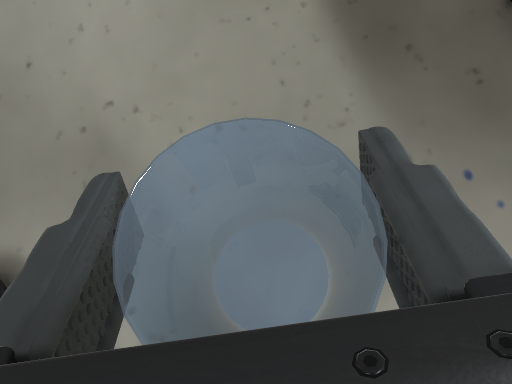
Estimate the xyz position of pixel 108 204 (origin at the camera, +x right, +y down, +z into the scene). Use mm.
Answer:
(-45, 4, 135)

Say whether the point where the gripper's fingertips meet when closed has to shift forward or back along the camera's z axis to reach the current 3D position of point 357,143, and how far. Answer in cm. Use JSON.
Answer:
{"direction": "forward", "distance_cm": 20.7}

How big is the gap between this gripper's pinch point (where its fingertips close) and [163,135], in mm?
241

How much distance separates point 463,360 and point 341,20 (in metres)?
0.37

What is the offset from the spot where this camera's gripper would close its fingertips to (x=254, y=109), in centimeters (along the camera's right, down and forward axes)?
(0.3, -6.8, 22.1)

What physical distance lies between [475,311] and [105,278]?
9.6 cm

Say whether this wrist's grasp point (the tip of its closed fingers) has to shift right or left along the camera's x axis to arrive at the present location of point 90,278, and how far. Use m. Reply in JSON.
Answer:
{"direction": "left", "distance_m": 0.040}

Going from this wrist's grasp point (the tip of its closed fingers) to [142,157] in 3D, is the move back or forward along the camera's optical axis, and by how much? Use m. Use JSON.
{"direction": "forward", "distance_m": 0.221}

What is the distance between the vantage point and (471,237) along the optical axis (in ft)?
0.29

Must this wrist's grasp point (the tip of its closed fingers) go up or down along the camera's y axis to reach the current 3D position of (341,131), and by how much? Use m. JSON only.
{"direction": "up", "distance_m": 0.048}

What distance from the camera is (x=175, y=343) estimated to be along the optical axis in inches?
2.65

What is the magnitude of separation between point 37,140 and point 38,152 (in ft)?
0.04

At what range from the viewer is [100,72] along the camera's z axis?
39.5cm

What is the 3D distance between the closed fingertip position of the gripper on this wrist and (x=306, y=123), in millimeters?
226

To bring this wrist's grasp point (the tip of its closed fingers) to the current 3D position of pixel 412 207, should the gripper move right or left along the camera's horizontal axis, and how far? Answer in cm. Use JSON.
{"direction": "right", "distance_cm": 4.1}

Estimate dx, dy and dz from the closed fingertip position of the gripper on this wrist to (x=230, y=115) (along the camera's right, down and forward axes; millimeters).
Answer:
(-18, -63, 222)

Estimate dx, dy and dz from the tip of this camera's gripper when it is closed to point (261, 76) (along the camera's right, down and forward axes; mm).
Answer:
(9, -98, 227)

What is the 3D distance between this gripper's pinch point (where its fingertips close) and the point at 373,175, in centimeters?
5.0

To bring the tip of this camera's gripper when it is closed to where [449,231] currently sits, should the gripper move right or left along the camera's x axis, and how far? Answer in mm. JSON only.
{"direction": "right", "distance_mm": 45}

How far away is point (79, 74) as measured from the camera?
39.6 cm
